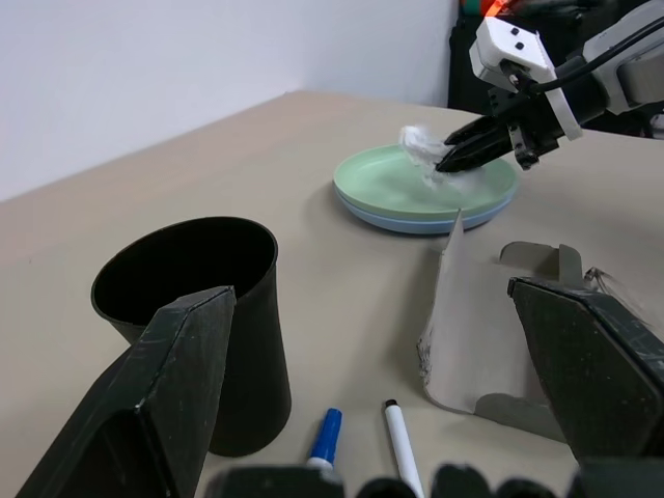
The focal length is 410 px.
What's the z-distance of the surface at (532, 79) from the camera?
30.2 cm.

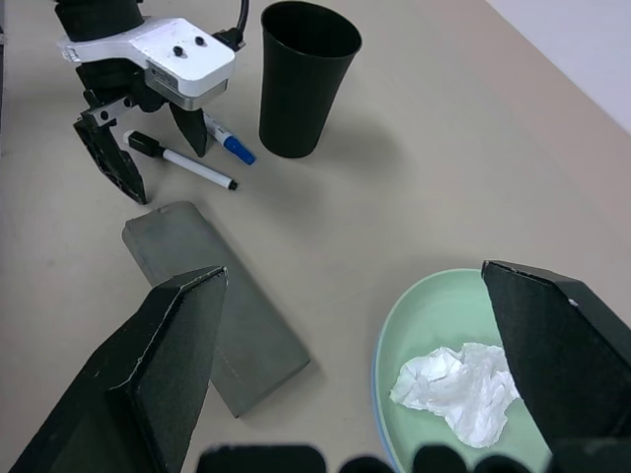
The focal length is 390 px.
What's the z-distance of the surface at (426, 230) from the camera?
36.0 cm.

